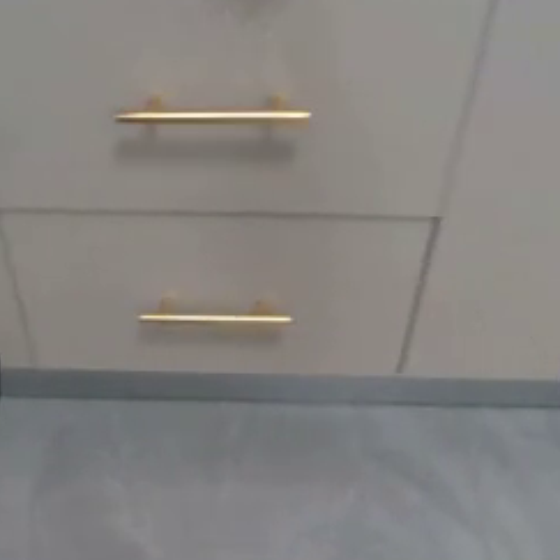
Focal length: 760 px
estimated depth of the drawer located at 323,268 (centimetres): 74.9
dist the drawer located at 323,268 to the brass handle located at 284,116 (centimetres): 18.2
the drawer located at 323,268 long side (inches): 15.9
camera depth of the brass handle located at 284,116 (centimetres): 60.7
